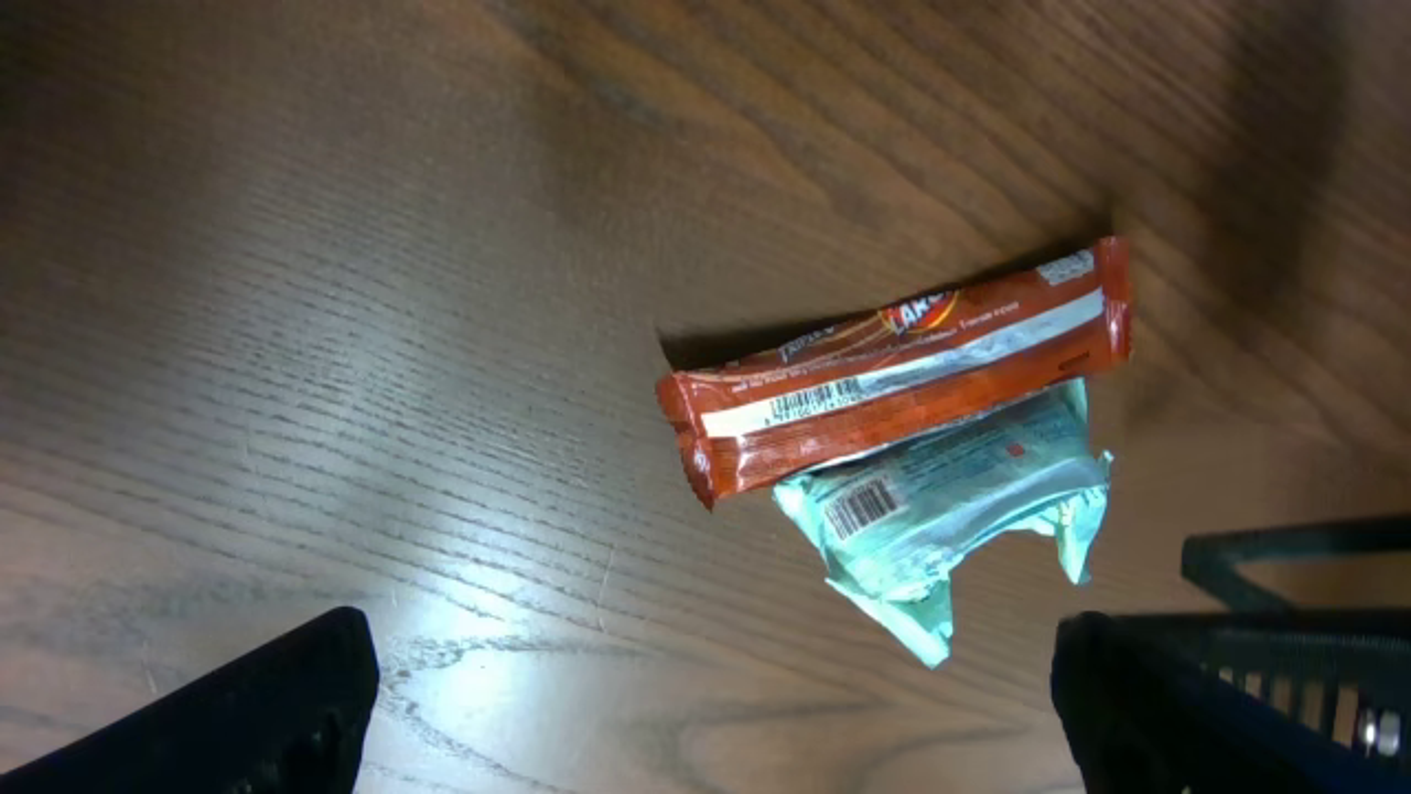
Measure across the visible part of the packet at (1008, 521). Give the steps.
Physical size ≈ 10.1 cm
Endpoints: (829, 583), (1107, 488)
Size in pixels = √((1107 − 829)² + (583 − 488)²) = 294 px
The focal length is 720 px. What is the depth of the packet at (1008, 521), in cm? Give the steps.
Distance = focal length × physical size / size in pixels = 720 × 10.1 / 294 = 24.7 cm
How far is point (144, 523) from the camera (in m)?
0.226
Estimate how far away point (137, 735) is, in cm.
6.2
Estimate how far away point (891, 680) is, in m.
0.315
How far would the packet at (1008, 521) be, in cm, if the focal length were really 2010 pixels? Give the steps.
Distance = focal length × physical size / size in pixels = 2010 × 10.1 / 294 = 69.1 cm
